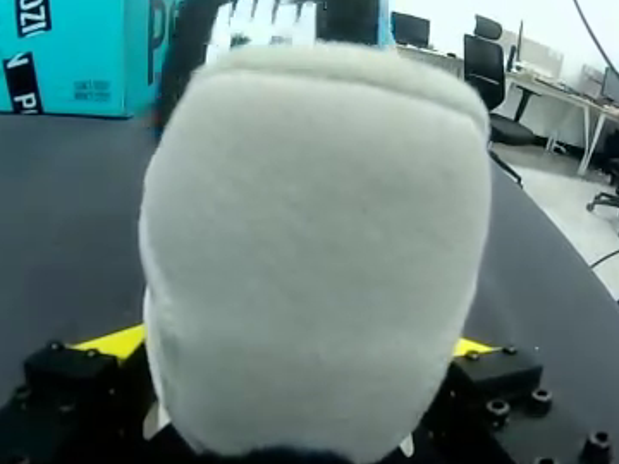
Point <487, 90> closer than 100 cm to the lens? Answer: no
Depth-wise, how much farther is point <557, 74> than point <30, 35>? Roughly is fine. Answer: 249 cm
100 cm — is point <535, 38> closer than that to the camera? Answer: no
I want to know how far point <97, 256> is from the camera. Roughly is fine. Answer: 17 cm
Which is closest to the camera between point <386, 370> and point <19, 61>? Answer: point <386, 370>
